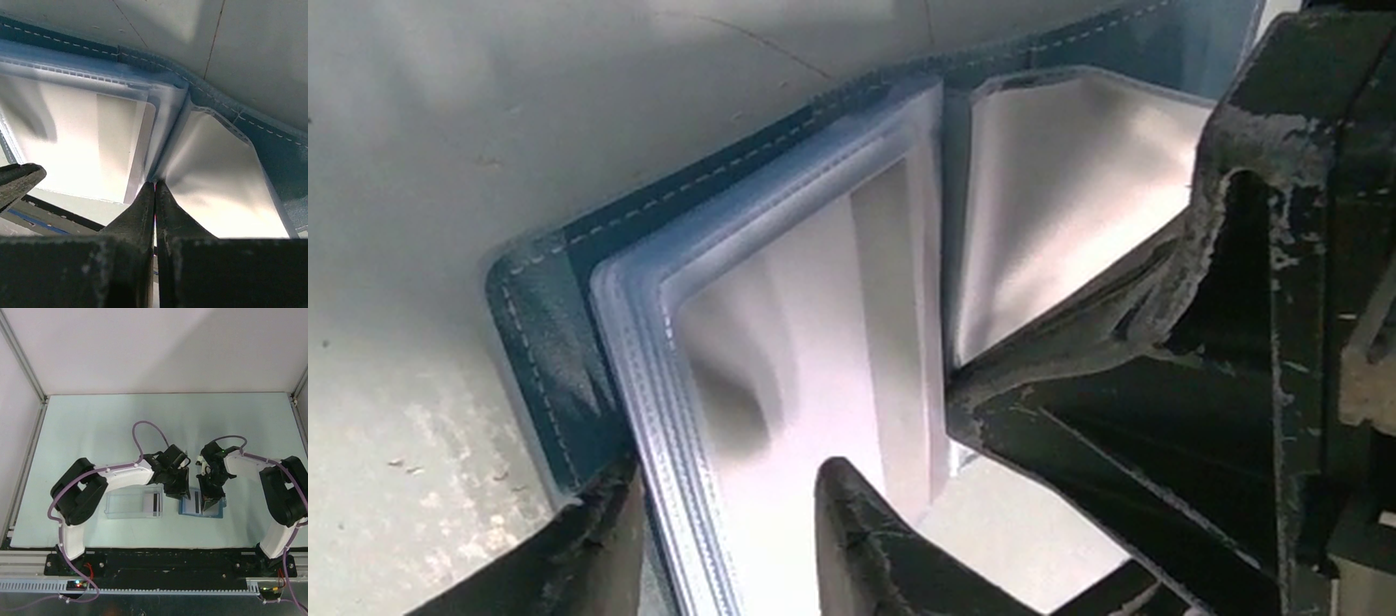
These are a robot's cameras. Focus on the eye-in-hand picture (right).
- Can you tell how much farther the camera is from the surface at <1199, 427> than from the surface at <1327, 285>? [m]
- 0.051 m
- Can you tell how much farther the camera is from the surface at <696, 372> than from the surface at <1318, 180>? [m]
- 0.047 m
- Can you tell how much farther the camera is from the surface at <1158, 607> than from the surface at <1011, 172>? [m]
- 0.165 m
